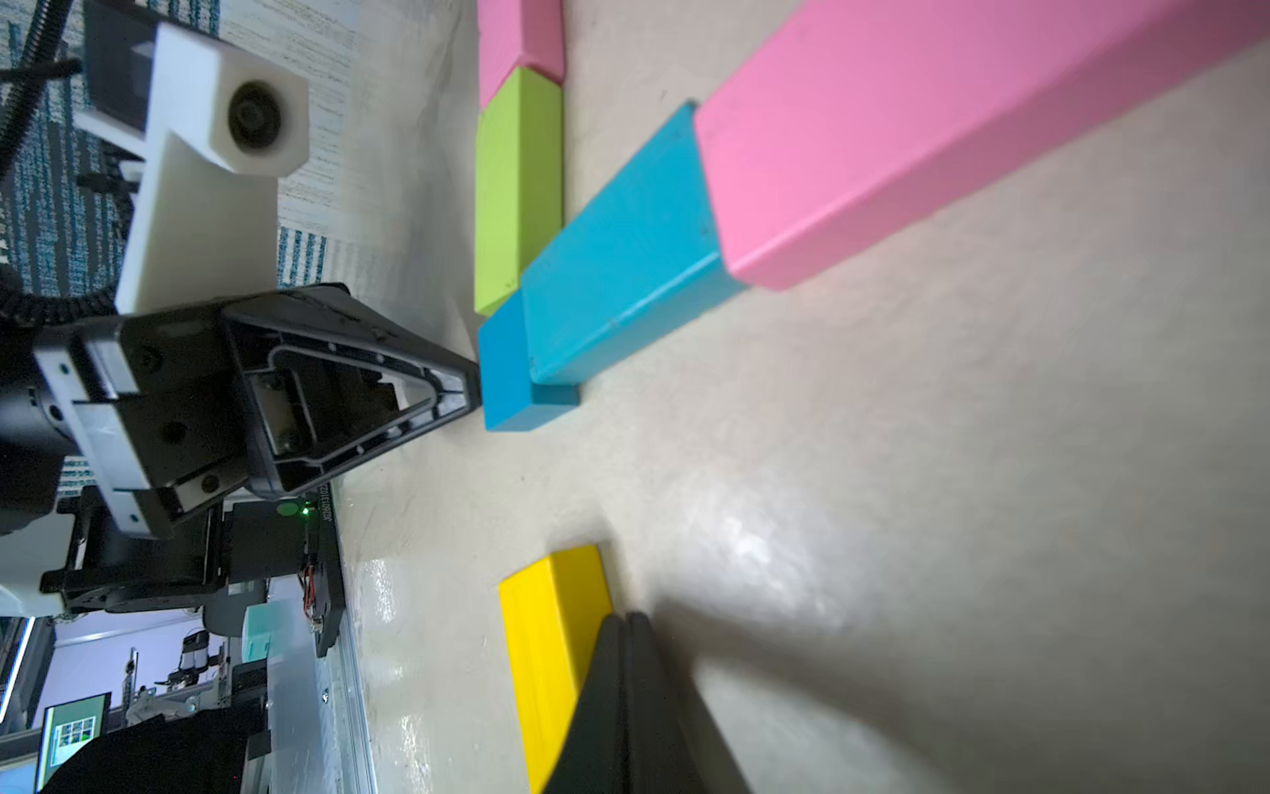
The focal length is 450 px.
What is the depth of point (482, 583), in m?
0.163
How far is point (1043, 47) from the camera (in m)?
0.042
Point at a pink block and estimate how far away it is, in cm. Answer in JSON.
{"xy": [522, 26], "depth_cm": 12.4}
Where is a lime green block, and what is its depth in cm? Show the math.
Position in the image: (522, 120)
Endpoints: (518, 288), (520, 68)
Apparent size = √((520 − 518)² + (288 − 68)²) = 220 px
Physical size ≈ 5.8 cm
Depth = focal length × physical size / apparent size = 450 × 5.8 / 220 = 11.9 cm
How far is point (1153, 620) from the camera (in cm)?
4.6
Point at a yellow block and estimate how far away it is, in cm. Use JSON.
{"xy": [557, 605], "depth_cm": 10.0}
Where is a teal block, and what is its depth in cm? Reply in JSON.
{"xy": [628, 274], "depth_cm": 8.5}
